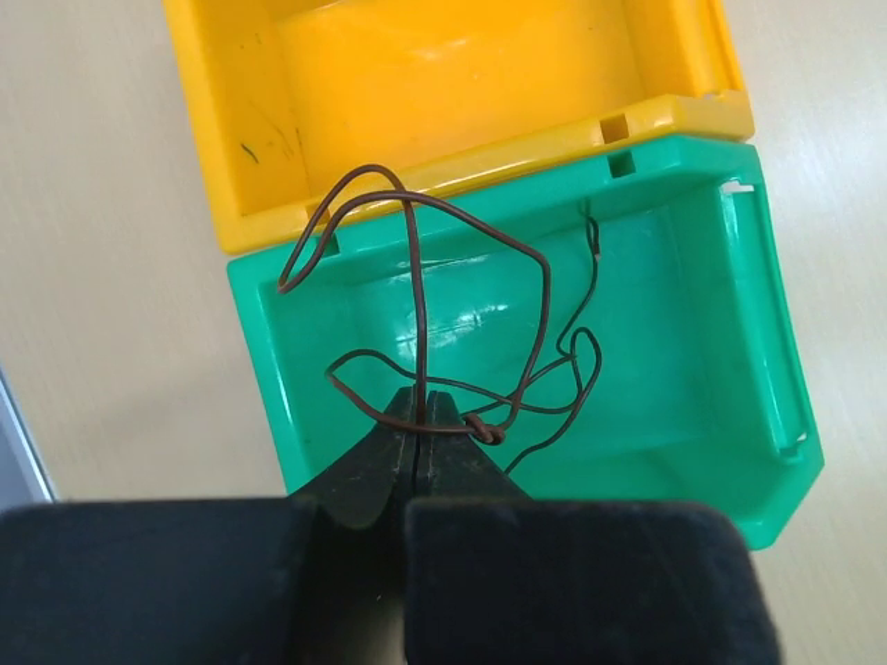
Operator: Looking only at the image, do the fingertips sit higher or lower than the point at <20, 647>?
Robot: The fingertips are higher in the image.
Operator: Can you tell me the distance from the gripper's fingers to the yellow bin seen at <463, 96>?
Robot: About 14.2 cm.
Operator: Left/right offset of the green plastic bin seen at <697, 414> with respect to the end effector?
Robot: Best guess: 11.1 cm to the right.
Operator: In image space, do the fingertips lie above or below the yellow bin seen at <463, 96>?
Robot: In the photo, the fingertips are below the yellow bin seen at <463, 96>.
